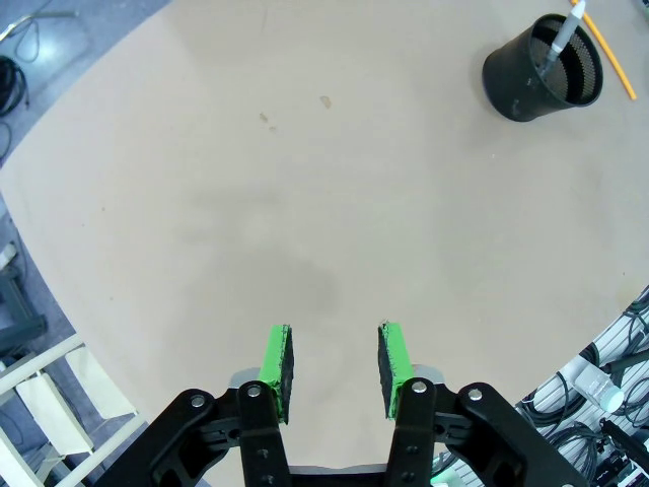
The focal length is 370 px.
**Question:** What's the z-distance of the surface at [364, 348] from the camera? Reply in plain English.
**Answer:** The surface at [364, 348] sits 36.0 centimetres from the camera.

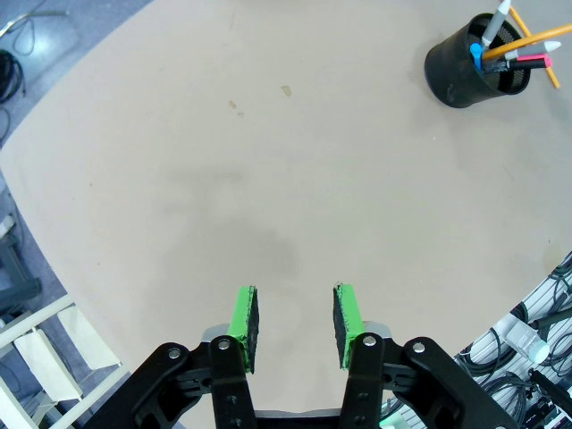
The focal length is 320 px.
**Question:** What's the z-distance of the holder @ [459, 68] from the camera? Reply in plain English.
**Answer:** The holder @ [459, 68] sits 25.1 centimetres from the camera.

